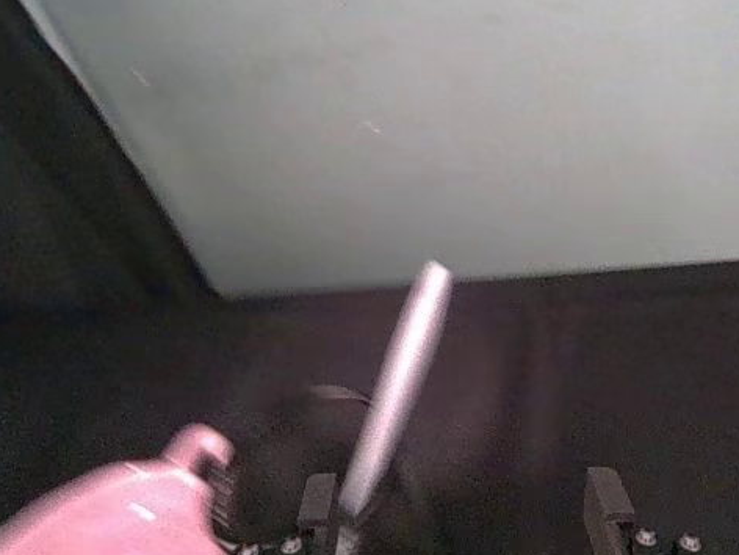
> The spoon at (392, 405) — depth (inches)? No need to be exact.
Estimated at 10 inches.
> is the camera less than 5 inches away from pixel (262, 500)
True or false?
false
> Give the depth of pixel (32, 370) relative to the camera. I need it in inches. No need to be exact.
About 27 inches from the camera.
